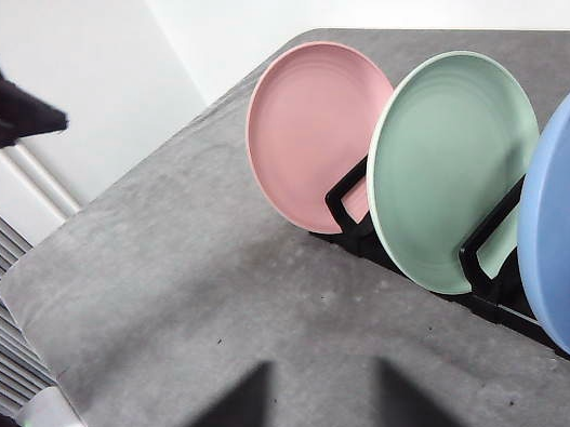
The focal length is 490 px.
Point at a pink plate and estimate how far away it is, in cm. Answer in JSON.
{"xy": [318, 99], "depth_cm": 53.4}
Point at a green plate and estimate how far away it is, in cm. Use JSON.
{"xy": [455, 135], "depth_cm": 42.5}
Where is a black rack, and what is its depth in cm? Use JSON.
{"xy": [496, 299], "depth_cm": 41.3}
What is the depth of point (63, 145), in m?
1.447
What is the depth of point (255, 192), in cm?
70.2
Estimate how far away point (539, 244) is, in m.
0.284
